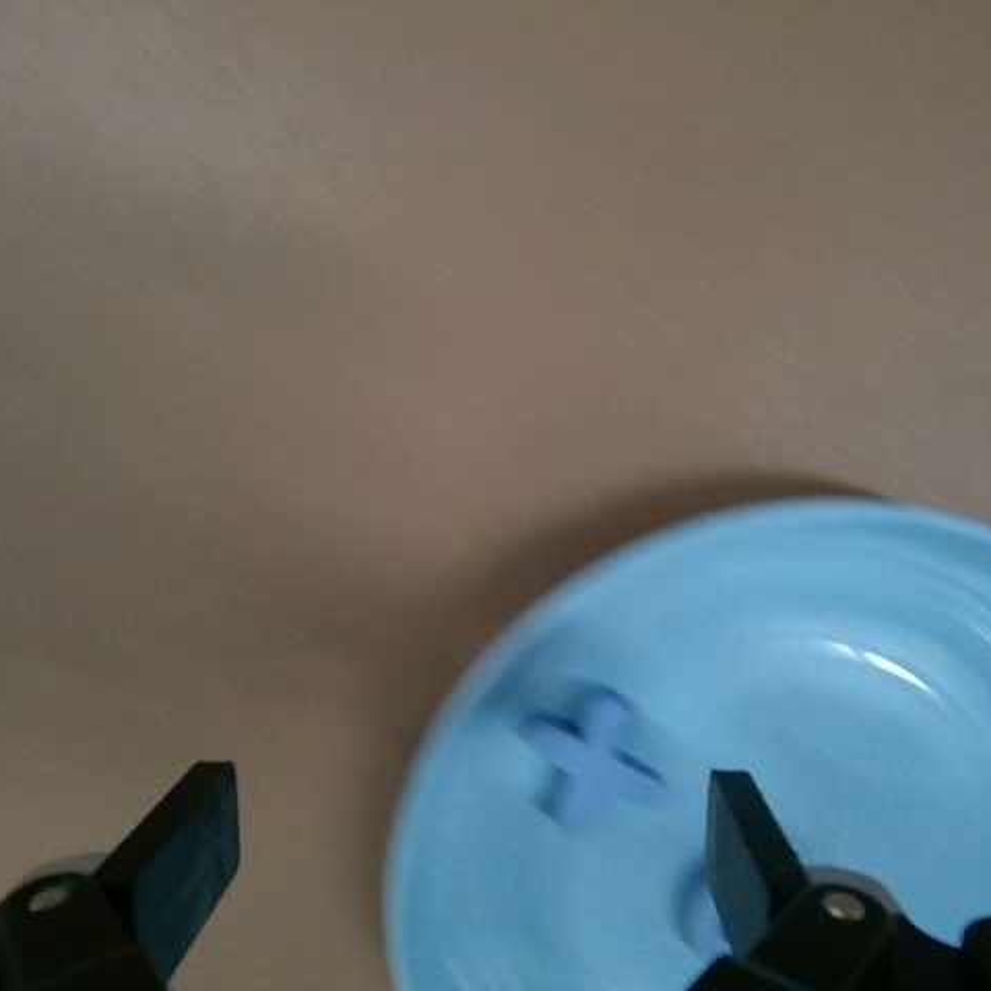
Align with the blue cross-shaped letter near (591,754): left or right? right
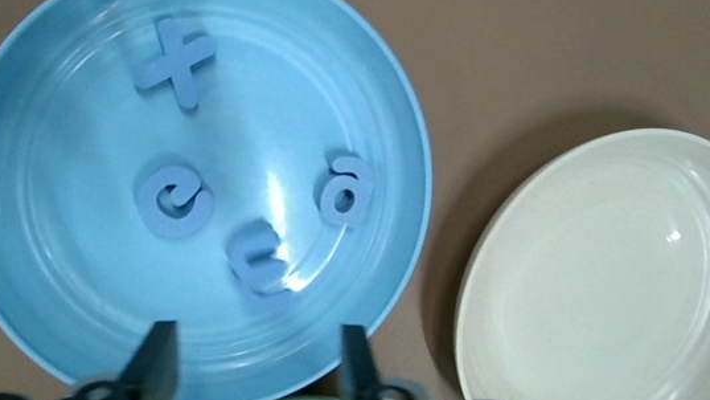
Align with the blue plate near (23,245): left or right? left
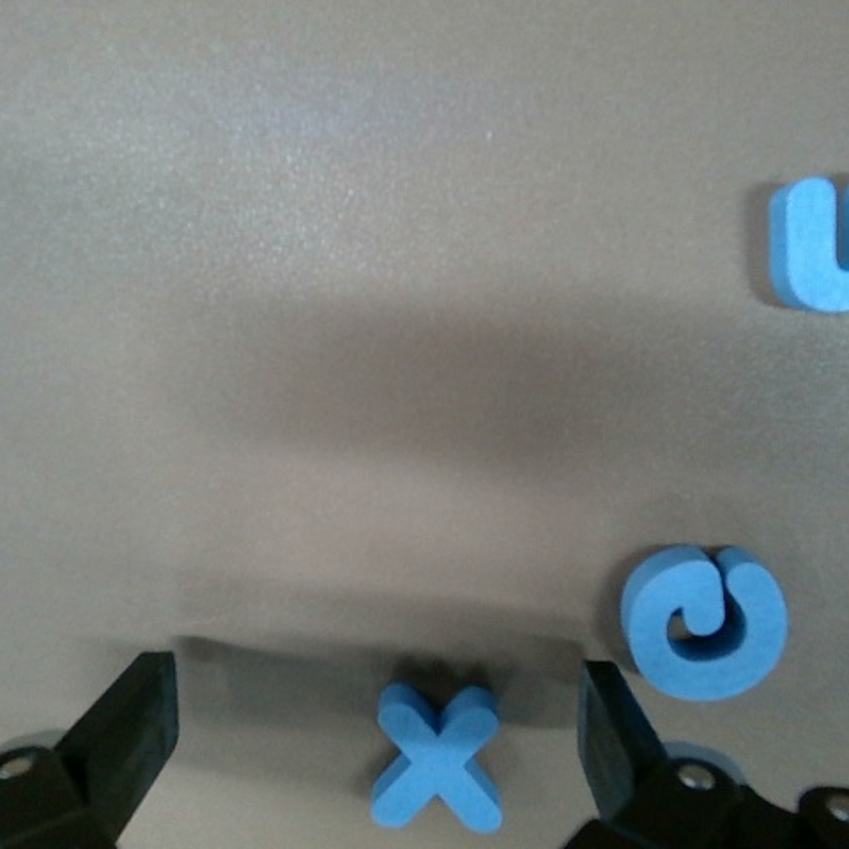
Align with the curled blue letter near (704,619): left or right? right
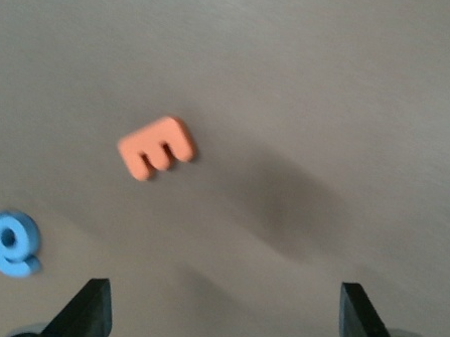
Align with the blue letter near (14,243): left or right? left
